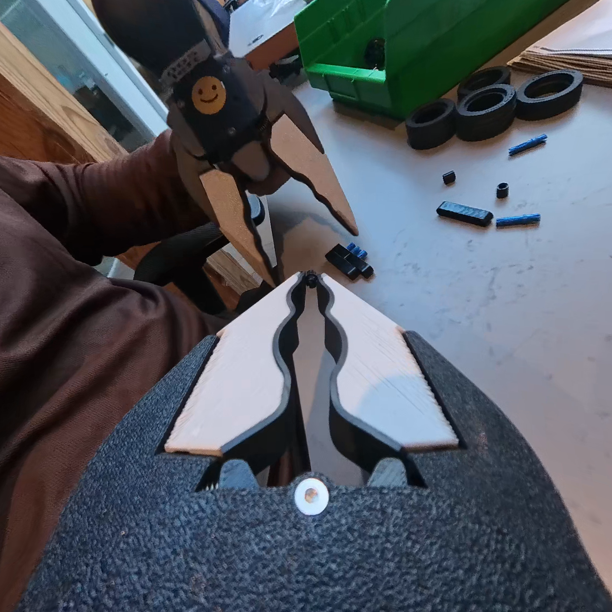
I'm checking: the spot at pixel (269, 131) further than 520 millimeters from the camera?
No.
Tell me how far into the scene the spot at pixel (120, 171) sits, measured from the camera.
35.8 centimeters.
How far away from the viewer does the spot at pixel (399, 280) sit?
21.0 centimeters.
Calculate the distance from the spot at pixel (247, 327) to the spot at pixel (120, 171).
36.6 centimeters.
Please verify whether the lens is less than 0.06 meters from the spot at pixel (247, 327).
No.
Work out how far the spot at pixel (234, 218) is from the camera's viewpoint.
23.0 centimeters.
